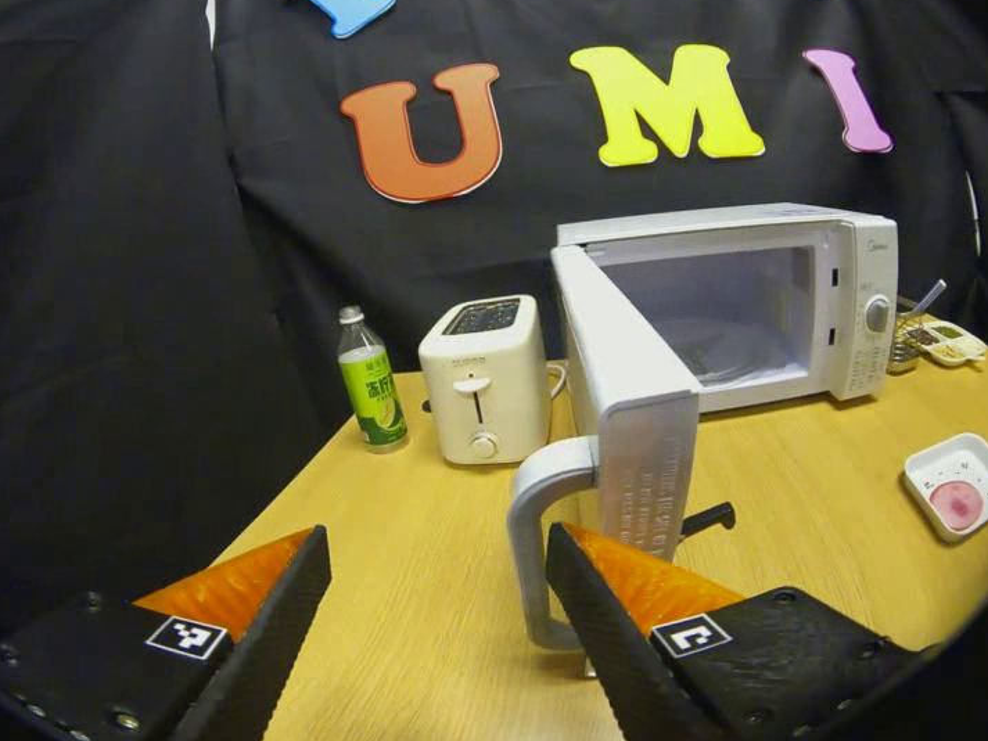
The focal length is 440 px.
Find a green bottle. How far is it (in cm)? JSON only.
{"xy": [363, 359], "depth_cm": 49.0}
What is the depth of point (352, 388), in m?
0.501
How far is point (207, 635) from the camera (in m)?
0.063
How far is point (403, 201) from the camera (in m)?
0.759
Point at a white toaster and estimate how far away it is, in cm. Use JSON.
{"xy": [481, 352], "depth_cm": 42.1}
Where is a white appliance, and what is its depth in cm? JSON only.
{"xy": [726, 304], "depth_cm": 53.4}
